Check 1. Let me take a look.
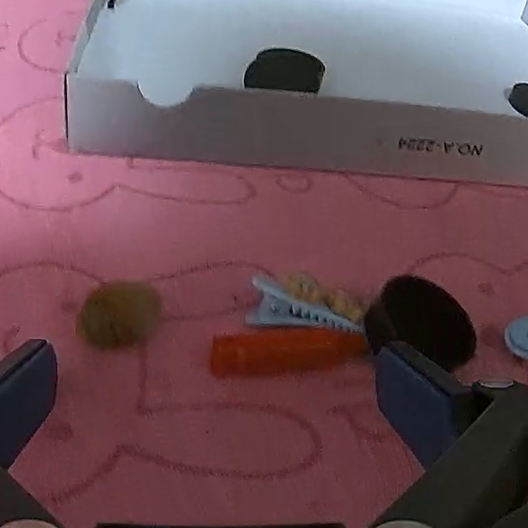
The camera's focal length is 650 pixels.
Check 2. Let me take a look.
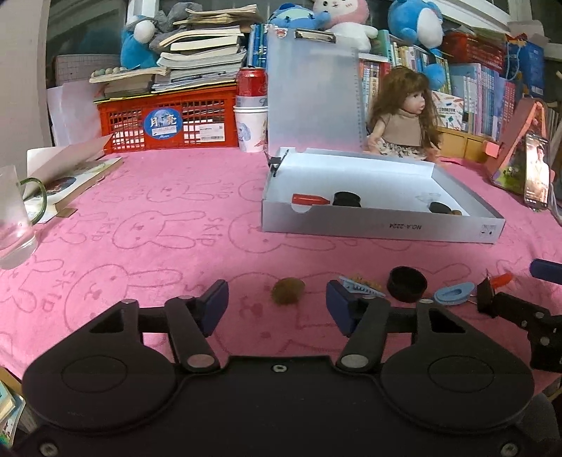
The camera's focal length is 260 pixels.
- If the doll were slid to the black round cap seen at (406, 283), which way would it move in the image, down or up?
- Down.
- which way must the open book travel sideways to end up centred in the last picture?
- Right.
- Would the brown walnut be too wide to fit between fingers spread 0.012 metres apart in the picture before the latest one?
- Yes.
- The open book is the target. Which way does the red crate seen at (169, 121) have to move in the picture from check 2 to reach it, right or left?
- Left.
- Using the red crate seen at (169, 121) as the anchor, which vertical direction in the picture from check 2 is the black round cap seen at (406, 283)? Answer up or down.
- Down.
